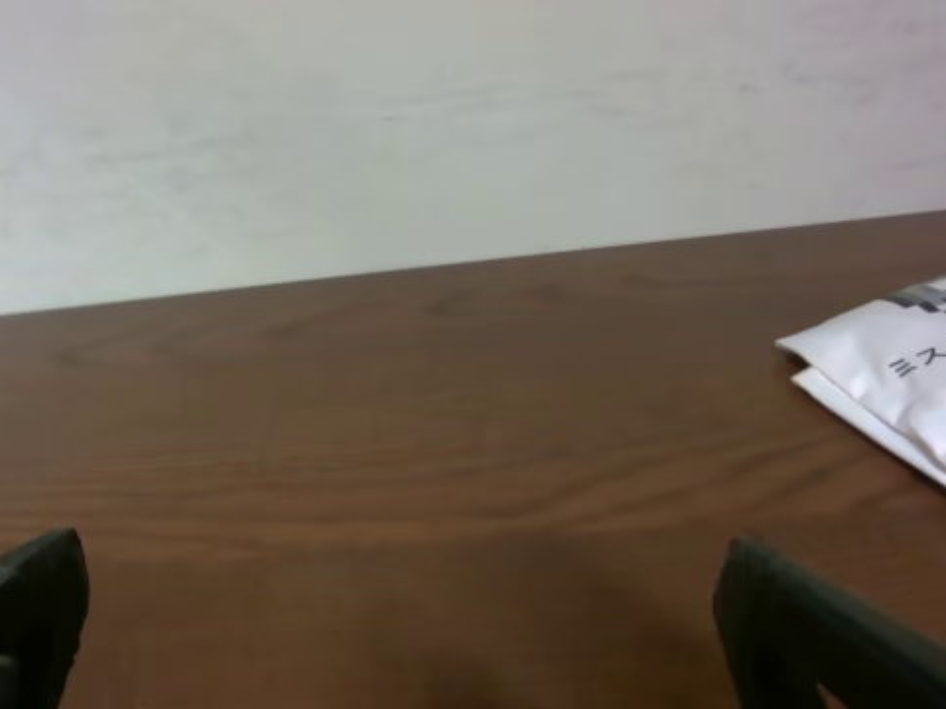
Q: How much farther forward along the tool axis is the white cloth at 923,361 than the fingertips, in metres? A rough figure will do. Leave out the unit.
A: 0.24
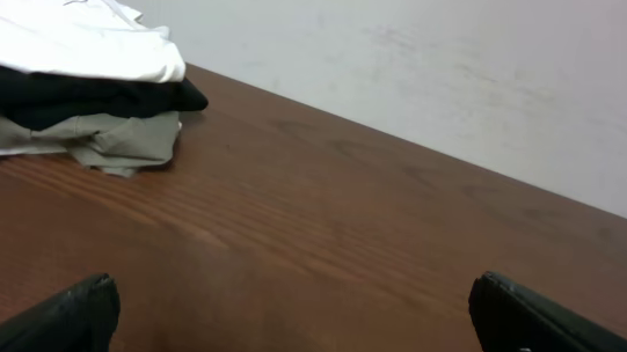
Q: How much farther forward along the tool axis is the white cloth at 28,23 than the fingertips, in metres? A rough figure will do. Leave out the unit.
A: 0.25
